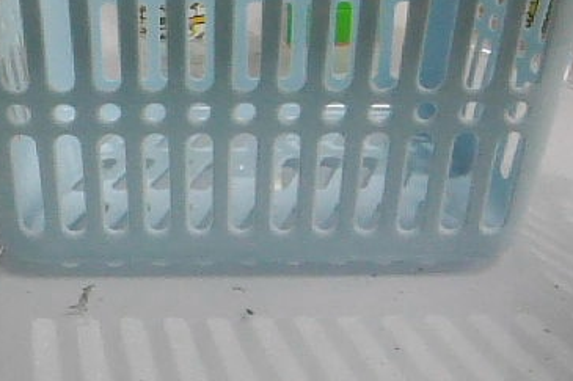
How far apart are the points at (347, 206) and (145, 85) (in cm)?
10.7
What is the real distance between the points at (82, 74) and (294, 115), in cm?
9.0
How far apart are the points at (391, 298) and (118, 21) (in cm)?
17.9
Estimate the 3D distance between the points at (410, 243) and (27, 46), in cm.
19.5
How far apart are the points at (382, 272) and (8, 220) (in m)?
0.179
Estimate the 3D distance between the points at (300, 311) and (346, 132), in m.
0.086
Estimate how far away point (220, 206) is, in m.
0.348
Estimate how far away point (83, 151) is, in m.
0.334
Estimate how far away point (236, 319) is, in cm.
34.3
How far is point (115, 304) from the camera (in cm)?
35.2
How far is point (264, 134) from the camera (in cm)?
33.0
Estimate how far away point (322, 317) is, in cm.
34.4
